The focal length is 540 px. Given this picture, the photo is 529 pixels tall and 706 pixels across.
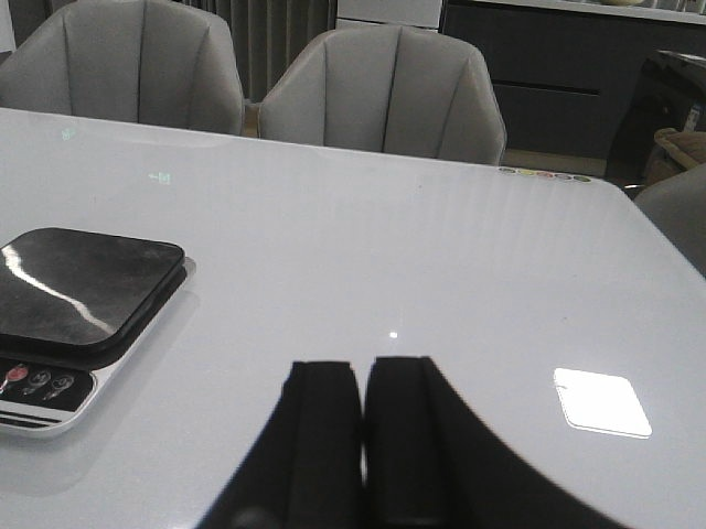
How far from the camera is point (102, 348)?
0.343 meters

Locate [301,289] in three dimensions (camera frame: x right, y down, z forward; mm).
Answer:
(-44, 34, 491)

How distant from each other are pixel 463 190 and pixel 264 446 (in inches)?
27.95

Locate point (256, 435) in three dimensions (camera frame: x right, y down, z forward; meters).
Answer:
(-0.056, 0.111, 0.329)

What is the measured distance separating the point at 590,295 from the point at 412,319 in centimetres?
19.5

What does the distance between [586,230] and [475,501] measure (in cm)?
67.1

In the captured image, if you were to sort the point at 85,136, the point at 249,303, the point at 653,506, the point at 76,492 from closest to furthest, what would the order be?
the point at 76,492, the point at 653,506, the point at 249,303, the point at 85,136

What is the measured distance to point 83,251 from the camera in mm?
436

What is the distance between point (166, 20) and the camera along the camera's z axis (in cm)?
112.6

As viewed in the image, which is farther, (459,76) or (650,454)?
(459,76)

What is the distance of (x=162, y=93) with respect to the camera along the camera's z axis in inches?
45.27

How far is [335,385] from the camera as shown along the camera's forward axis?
10.7cm

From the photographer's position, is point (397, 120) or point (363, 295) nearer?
point (363, 295)

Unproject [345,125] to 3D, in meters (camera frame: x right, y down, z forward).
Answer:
(-0.008, -0.265, 1.134)

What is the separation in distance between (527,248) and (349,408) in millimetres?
556

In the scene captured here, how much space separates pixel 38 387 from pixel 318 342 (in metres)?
0.189

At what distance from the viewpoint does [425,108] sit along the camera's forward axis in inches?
43.27

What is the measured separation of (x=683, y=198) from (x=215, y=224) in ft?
1.973

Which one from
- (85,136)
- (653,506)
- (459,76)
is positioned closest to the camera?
(653,506)

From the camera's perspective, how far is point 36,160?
0.712 meters

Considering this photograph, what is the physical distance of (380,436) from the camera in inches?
3.57

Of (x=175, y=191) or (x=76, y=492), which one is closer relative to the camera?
(x=76, y=492)

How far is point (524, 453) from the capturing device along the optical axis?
1.128 ft
